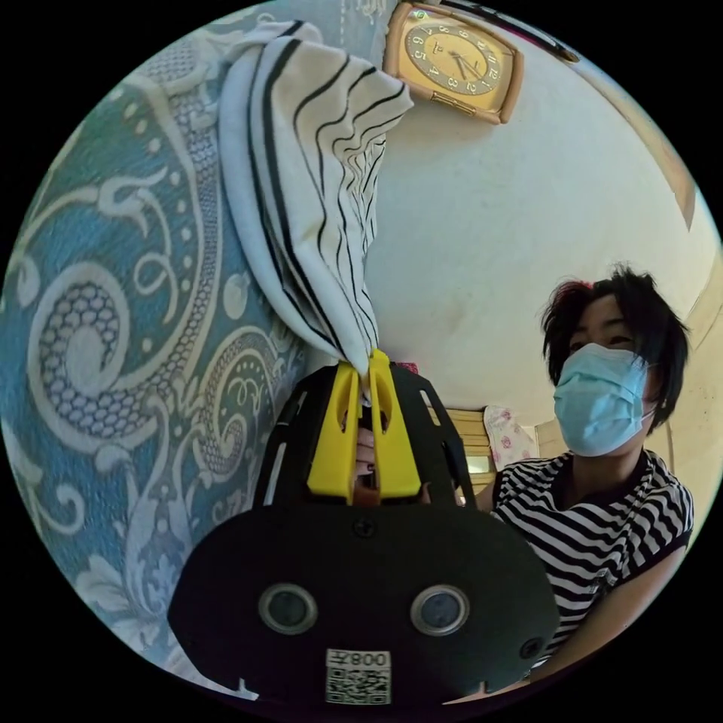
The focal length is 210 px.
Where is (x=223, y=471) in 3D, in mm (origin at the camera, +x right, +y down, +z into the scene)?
(-82, 60, 98)

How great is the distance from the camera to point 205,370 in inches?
3.40

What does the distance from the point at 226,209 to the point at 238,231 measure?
0.046 feet

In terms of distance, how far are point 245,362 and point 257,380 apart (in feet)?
0.069

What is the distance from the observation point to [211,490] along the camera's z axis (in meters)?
0.084

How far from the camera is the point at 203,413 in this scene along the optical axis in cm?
8.5

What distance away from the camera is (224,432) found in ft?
0.335

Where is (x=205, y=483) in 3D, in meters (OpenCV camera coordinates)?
(-0.082, 0.060, 0.081)

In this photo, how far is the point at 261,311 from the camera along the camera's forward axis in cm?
13.5

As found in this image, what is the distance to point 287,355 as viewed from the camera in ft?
0.622

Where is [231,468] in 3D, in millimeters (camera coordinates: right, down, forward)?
(-82, 63, 106)

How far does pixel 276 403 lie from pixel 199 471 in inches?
3.92

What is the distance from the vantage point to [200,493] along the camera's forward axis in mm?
75

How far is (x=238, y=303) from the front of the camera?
108 mm

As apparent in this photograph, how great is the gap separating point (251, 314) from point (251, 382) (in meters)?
0.046

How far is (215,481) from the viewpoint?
0.294ft

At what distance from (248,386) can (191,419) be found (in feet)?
0.173
